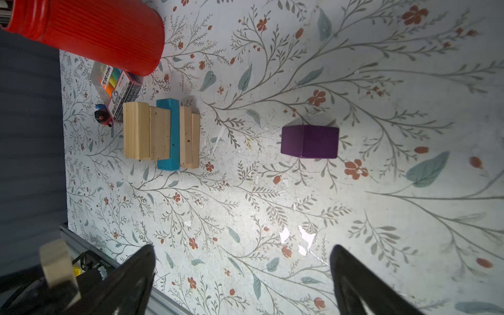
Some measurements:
If a robot asked for the item further left, in the camera's view, chose wrongly, which did it take, the blue block seen at (x=170, y=164) or the purple block seen at (x=308, y=141)? Answer: The purple block.
Which side of the blue block seen at (x=170, y=164) would I tap, right or left as seen in the image, to move it farther from the purple block seen at (x=308, y=141)? Answer: Right.
